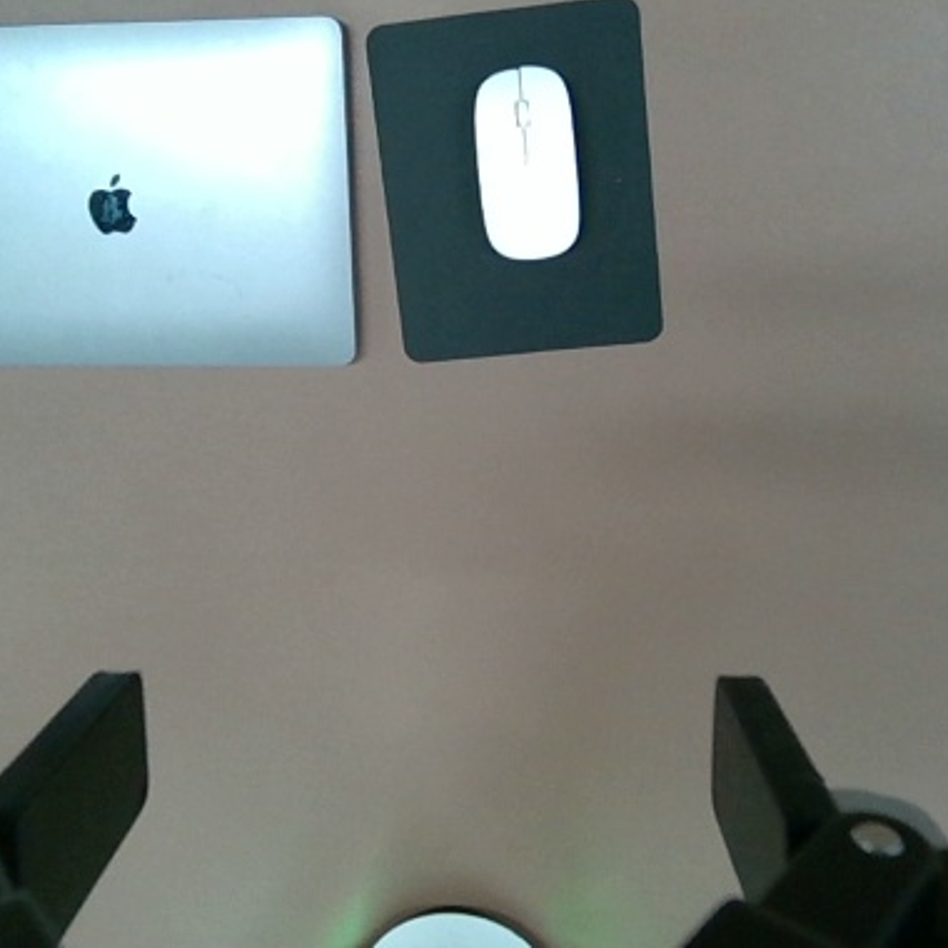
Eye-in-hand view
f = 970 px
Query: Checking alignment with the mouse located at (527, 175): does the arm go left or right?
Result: right
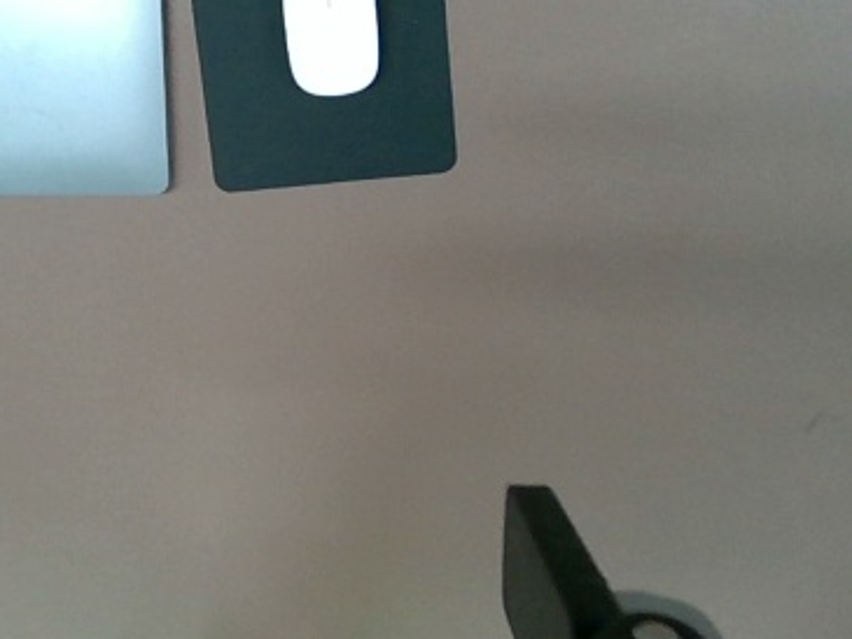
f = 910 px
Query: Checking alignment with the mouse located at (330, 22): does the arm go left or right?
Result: right
